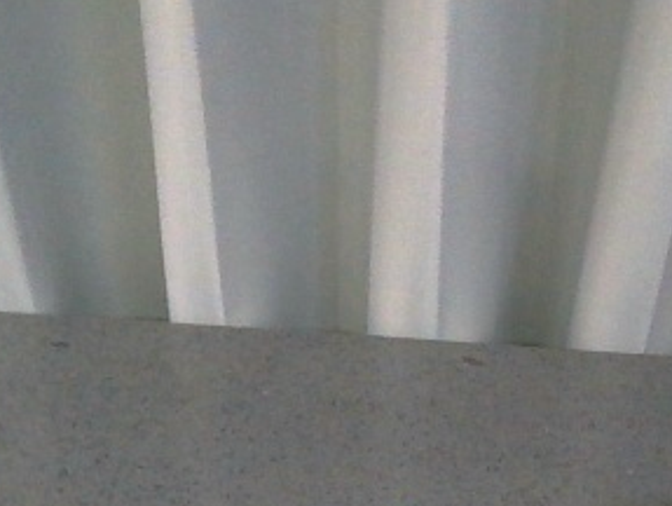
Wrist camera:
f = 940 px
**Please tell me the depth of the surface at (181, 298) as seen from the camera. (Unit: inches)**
27 inches.

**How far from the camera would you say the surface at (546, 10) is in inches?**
23 inches.

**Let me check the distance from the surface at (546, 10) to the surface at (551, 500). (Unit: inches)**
12 inches.

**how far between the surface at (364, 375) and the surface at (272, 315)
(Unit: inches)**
4 inches.

